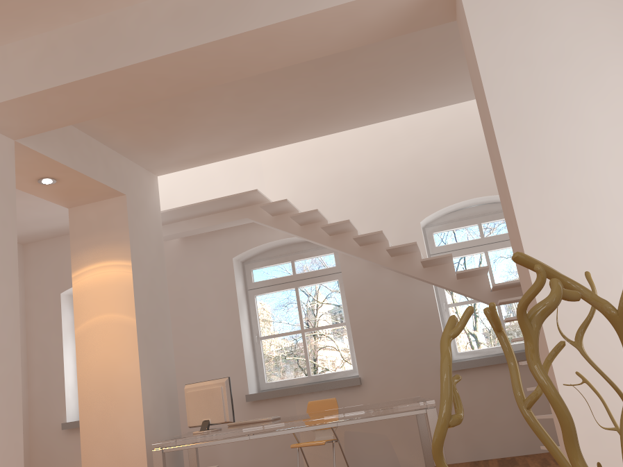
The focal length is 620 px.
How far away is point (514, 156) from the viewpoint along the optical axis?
118 inches

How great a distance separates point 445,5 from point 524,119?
0.97 m

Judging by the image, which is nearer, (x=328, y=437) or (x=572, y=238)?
(x=572, y=238)

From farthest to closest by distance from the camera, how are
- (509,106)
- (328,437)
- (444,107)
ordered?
(444,107), (328,437), (509,106)

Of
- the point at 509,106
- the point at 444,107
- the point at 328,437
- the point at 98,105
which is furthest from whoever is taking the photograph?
the point at 444,107

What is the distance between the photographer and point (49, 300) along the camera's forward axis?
8.02 meters

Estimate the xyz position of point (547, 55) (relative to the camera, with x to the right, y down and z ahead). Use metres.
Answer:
(1.17, -0.89, 3.06)

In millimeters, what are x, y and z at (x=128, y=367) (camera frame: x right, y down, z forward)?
(-1626, 1193, 5481)

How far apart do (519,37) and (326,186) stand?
4401 millimetres

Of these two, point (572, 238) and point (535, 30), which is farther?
point (535, 30)

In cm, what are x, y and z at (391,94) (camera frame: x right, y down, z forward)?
(72, -125, 552)

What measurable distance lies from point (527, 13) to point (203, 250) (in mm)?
5291

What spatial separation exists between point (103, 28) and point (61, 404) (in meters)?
5.51

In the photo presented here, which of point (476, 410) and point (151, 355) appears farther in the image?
point (476, 410)

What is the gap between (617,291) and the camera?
9.11 feet

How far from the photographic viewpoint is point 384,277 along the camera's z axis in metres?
7.02

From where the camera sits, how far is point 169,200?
310 inches

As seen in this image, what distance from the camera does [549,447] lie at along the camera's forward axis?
75cm

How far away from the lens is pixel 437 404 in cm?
661

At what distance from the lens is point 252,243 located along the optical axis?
7487 millimetres

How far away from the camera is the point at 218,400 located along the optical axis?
524 cm

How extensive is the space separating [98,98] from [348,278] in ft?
12.7

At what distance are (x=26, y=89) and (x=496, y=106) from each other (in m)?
2.82
